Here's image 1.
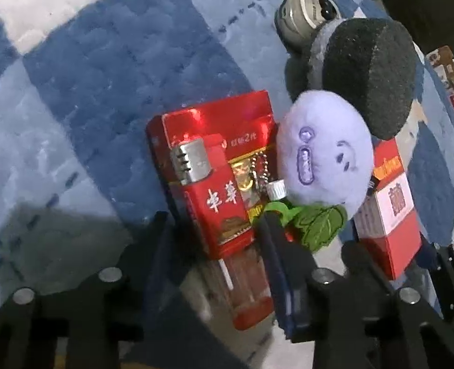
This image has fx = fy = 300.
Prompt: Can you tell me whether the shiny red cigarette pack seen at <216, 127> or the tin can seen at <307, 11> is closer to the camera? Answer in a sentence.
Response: From the camera's viewpoint, the closer of the shiny red cigarette pack seen at <216, 127> and the tin can seen at <307, 11> is the shiny red cigarette pack.

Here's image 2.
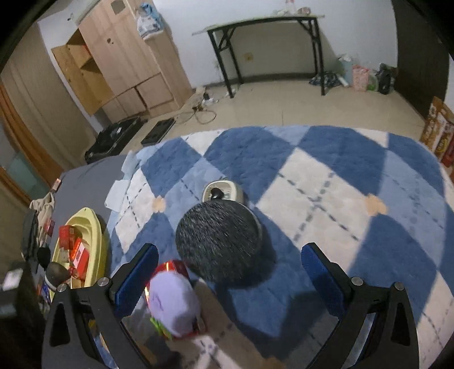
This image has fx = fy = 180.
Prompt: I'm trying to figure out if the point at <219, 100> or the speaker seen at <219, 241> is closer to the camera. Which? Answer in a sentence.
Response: Measured from the camera, the closer of the point at <219, 100> and the speaker seen at <219, 241> is the speaker seen at <219, 241>.

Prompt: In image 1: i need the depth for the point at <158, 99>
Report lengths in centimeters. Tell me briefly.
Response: The point at <158, 99> sits 13.5 cm from the camera.

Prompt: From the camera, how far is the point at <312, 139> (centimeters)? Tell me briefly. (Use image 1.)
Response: The depth of the point at <312, 139> is 12.4 cm.

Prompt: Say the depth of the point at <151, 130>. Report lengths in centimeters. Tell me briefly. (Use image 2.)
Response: The point at <151, 130> sits 147.6 cm from the camera.

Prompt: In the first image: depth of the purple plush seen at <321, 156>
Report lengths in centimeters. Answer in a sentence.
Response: The distance between the camera and the purple plush seen at <321, 156> comes out to 12.4 cm.

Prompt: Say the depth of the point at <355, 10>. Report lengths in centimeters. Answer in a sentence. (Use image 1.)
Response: The estimated depth of the point at <355, 10> from the camera is 24.9 cm.

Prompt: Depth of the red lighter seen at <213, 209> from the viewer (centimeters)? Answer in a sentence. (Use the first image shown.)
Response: From the look of it, the red lighter seen at <213, 209> is 11.8 cm from the camera.

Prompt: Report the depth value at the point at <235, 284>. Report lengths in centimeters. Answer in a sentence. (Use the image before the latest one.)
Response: The point at <235, 284> lies at roughly 12.4 cm from the camera.

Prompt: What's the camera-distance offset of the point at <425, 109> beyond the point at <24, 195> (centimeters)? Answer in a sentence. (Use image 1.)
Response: From the viewpoint, the point at <425, 109> is farther than the point at <24, 195> by approximately 20.5 cm.

